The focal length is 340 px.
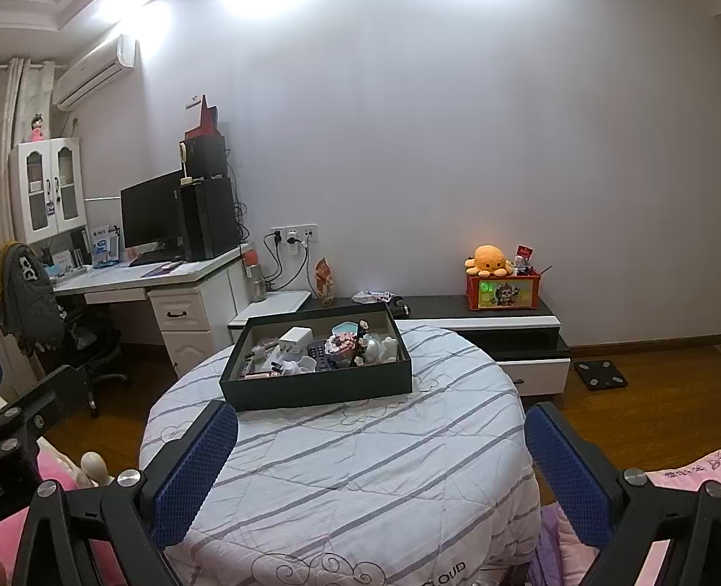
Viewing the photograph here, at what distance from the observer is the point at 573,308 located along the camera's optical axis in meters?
1.61

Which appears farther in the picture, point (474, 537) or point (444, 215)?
point (444, 215)

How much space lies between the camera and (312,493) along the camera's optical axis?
0.32 m

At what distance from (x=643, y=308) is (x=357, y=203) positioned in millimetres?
1744

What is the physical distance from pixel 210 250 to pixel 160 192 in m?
0.55

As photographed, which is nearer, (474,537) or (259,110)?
(474,537)

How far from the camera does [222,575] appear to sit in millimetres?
242

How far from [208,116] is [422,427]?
64.21 inches

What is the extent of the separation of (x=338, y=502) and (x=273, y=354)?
310 millimetres

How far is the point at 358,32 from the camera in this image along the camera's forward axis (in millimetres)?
1339

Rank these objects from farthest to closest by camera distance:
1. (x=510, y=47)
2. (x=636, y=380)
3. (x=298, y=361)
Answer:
1. (x=636, y=380)
2. (x=510, y=47)
3. (x=298, y=361)

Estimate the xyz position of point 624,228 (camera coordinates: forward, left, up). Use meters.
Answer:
(1.415, -1.392, 0.363)

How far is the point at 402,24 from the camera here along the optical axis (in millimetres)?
1293

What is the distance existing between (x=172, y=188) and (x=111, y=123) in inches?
37.03

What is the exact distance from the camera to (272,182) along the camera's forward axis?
1.66 metres

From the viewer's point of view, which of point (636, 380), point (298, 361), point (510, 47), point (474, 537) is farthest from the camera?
point (636, 380)

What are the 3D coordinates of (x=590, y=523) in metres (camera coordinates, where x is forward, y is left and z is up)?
(0.058, -0.058, -0.059)

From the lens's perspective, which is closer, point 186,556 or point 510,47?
point 186,556

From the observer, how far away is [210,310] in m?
1.40

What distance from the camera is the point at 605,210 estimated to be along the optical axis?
141.0 cm

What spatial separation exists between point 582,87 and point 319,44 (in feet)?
4.38

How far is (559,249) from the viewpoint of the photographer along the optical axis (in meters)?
1.53

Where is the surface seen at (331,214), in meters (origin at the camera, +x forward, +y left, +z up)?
(1.673, 0.144, 0.388)
